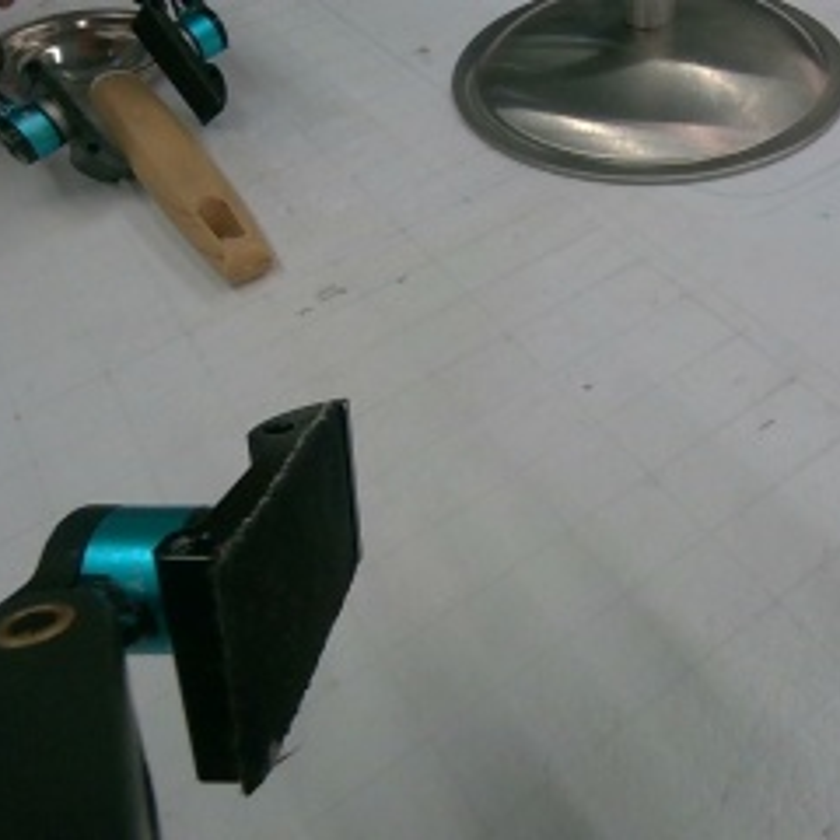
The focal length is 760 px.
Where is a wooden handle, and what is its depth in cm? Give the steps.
Position in the image: (180, 176)
Edge pixels: (156, 196), (208, 154)
Apparent size = √((208 − 156)² + (196 − 154)²) = 67 px
True size ≈ 2.2 cm
Distance from the camera = focal length × true size ÷ apparent size = 760 × 2.2 ÷ 67 = 25.0 cm
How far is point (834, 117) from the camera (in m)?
0.26
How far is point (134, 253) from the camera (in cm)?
24.2
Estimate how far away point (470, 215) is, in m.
0.24
